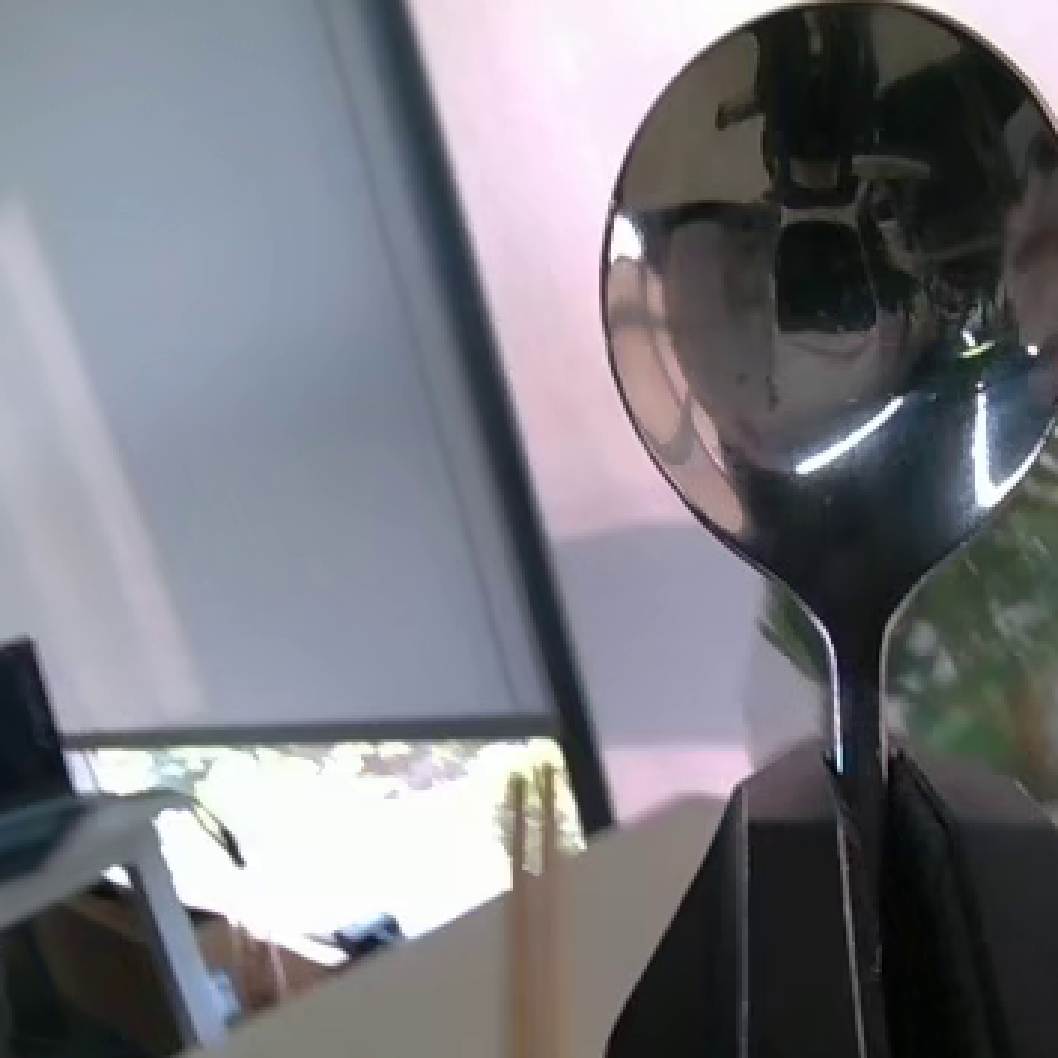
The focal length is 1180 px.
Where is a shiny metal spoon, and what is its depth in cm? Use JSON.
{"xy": [850, 248], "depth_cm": 10.6}
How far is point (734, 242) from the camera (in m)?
0.107
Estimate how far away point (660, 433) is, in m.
0.111
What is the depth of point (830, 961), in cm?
6.9
